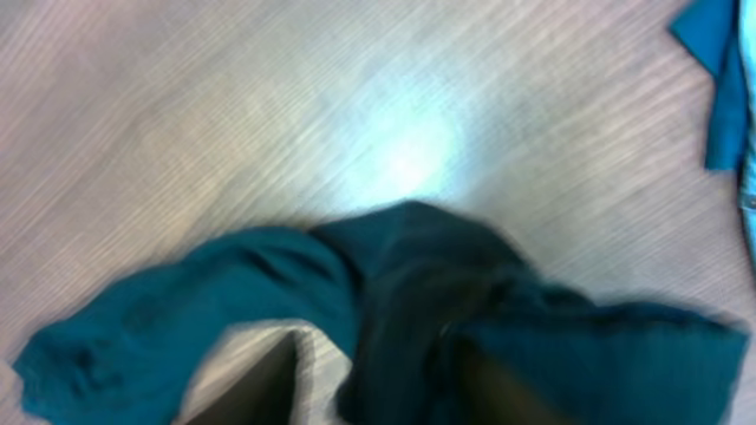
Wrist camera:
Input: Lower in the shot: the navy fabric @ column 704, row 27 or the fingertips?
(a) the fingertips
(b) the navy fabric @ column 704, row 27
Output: a
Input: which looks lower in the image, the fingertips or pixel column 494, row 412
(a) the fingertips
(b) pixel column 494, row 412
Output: b
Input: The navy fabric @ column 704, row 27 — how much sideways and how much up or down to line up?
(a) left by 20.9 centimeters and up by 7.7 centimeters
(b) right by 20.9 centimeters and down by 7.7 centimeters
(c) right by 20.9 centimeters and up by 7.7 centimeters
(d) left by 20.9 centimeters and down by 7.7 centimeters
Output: c
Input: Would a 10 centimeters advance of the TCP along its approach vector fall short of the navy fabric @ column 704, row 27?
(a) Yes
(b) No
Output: a
